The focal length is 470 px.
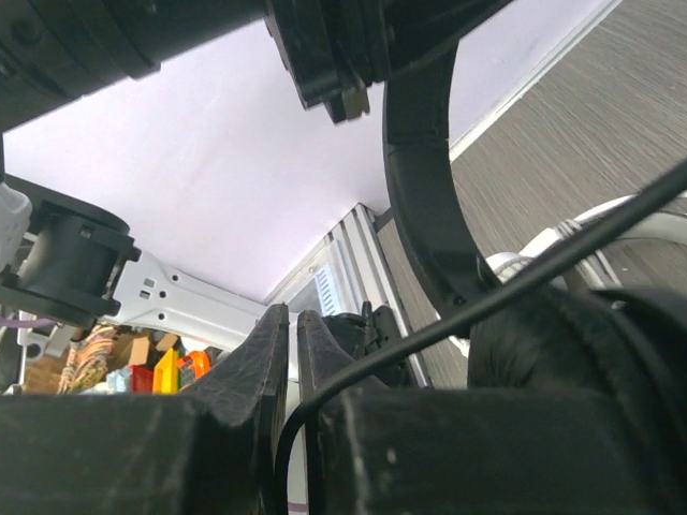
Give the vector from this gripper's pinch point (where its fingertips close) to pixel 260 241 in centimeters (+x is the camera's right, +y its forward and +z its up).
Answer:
(-12.6, 63.7, 4.6)

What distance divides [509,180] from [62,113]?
1.830ft

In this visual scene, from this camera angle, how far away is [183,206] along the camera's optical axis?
701mm

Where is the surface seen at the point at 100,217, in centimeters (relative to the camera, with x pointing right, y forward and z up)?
(-21.0, 38.3, 3.5)

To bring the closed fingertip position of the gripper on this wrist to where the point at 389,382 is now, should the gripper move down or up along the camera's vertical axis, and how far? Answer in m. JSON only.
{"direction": "down", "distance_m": 0.118}

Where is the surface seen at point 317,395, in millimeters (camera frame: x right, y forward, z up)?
(-5, 79, -24)

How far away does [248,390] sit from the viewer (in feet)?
0.266

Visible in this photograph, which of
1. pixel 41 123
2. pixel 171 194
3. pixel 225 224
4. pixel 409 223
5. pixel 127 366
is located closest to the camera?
pixel 409 223

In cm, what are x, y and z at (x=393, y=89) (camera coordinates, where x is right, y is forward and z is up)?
(1.6, 15.3, 5.4)

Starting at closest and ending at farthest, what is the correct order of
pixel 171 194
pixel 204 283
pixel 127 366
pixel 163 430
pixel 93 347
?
1. pixel 163 430
2. pixel 204 283
3. pixel 171 194
4. pixel 127 366
5. pixel 93 347

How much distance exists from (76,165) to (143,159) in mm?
92

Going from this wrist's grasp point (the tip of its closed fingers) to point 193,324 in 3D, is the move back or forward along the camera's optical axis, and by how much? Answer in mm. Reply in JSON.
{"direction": "forward", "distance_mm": 261}

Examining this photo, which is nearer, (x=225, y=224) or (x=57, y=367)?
(x=225, y=224)

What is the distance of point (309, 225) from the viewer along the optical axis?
0.782m

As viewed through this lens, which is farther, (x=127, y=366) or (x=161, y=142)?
(x=127, y=366)

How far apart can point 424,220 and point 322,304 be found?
582 millimetres

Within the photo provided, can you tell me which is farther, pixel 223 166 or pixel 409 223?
pixel 223 166

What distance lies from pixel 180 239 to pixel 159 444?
75.6cm

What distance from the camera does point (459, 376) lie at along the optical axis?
1.631ft

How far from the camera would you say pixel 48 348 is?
2.479ft

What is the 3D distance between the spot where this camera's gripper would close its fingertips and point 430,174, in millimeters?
68

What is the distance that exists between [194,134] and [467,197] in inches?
14.65

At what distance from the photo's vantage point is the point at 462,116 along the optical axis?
2.285ft

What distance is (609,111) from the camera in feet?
1.621

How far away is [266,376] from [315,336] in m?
0.026

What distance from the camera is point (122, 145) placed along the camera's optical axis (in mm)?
612

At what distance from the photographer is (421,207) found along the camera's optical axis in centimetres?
15.7
